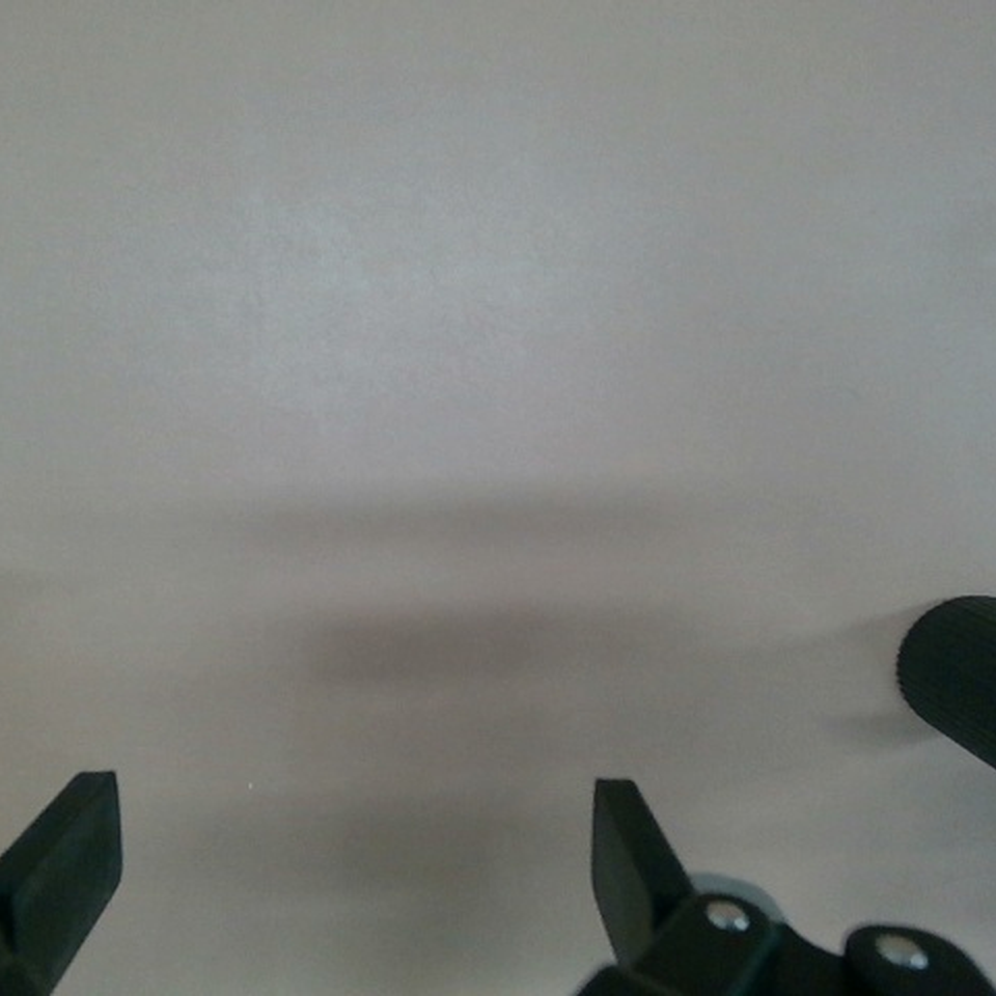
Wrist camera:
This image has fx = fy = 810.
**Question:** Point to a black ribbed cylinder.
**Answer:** 992,685

